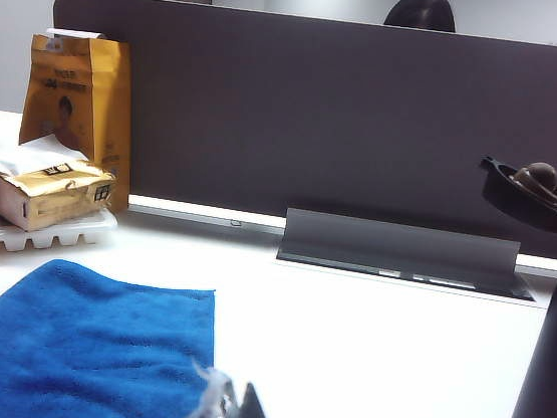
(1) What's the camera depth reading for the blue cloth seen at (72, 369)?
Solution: I'd say 39.1 centimeters.
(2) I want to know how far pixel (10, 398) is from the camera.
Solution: Roughly 35.2 centimeters from the viewpoint.
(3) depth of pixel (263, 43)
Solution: Depth: 71.3 centimeters.
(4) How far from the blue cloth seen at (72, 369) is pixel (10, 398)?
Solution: Looks like 5.1 centimeters.
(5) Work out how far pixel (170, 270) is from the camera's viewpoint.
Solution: That's 60.5 centimeters.
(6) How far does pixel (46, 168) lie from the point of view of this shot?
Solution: 62.0 centimeters.
